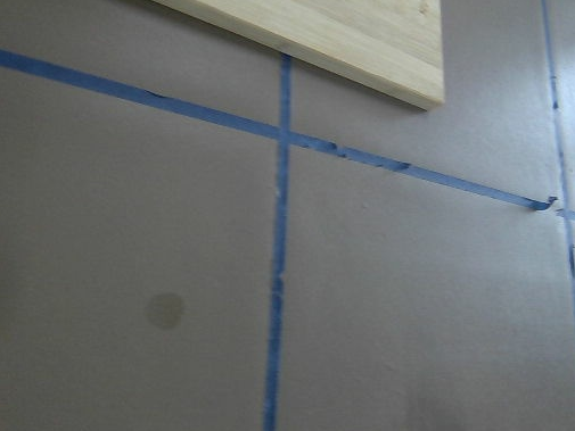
**Question:** From the camera, how far is the point at 192,149? Round it. Say it as you would aloud.
**Answer:** thirty-six centimetres

**Question:** From where this photo was taken, how far away is the point at 574,414? Round it. Say it as you would aloud.
**Answer:** fifty-four centimetres

**Question:** Check whether the point at 476,240 lies at a greater depth than the point at 352,241. Answer yes or no.
**Answer:** yes

**Question:** What depth does the camera see the point at 458,183 at? Round it. Say it as you would aloud.
**Answer:** fifty-three centimetres

**Question:** The point at 427,258 vs the point at 563,225: is the first one farther from the camera? Answer yes or no.
**Answer:** no

**Question:** Distance between the point at 192,149 and the point at 476,240 please
Round it. Say it as you would aloud.
**Answer:** thirty-one centimetres

